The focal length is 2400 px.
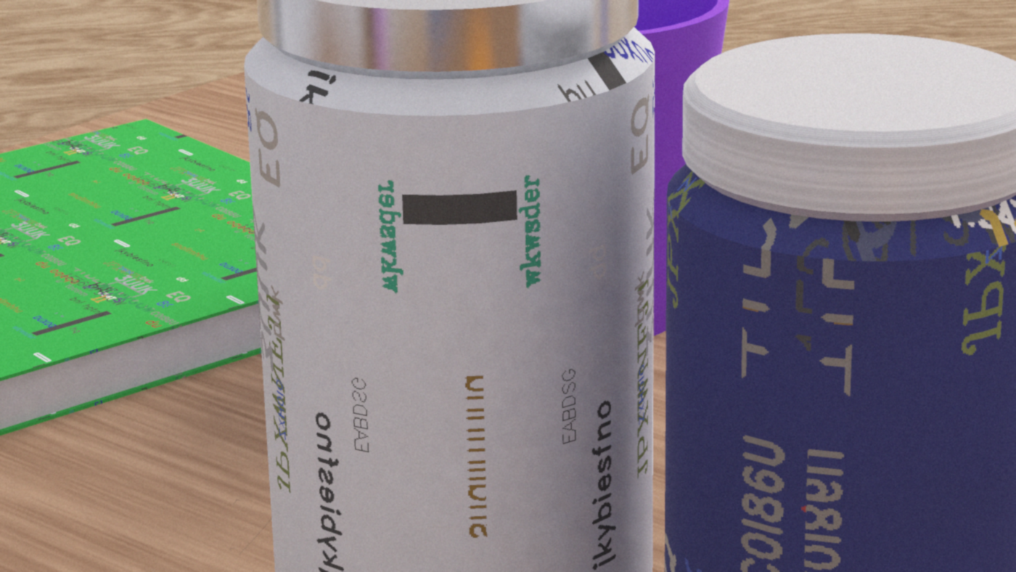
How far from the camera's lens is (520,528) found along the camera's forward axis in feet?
1.46

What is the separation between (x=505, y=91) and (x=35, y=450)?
0.22 meters

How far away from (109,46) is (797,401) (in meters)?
3.13

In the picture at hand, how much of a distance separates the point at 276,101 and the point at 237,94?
0.45 m

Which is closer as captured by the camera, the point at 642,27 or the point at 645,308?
the point at 645,308

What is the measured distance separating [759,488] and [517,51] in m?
0.09

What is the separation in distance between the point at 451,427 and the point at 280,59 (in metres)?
0.07

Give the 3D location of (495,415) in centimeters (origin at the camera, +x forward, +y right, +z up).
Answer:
(43.5, -0.2, -2.4)

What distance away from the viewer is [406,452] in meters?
0.44

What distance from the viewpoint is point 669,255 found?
40.9 cm

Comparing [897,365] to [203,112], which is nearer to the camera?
[897,365]

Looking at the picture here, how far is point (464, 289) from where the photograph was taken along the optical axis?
42.6 cm

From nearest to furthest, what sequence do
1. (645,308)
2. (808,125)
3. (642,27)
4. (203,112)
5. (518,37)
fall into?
(808,125) < (518,37) < (645,308) < (642,27) < (203,112)

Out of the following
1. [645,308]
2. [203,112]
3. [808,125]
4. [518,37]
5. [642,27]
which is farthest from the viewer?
[203,112]

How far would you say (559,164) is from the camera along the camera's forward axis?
423 mm

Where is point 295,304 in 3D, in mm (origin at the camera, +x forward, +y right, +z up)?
(441, -39, -3)

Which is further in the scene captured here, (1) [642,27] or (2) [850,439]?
(1) [642,27]

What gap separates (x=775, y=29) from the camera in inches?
141.78

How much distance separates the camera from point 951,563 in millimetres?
401

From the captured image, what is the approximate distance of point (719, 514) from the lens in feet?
1.34

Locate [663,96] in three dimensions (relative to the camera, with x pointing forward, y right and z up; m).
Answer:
(0.616, 0.040, 0.049)

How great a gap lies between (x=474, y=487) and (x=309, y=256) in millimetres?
52

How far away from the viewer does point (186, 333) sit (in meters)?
0.63
